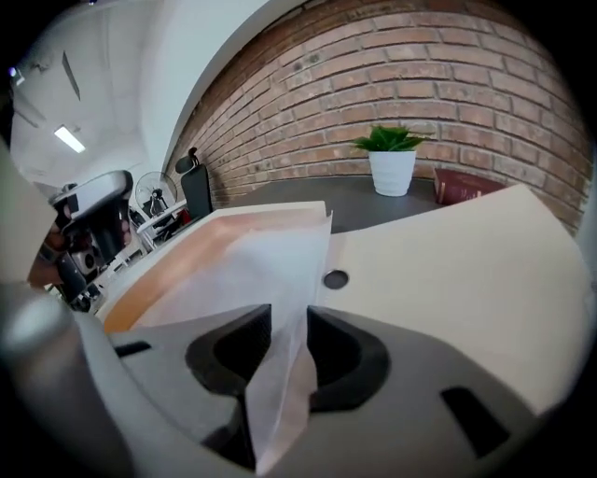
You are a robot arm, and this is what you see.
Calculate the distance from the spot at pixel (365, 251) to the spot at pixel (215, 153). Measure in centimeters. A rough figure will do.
around 121 cm
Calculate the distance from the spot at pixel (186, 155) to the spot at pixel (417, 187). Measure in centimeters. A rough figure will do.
around 198 cm
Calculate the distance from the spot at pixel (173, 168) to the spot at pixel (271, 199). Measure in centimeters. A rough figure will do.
around 248 cm
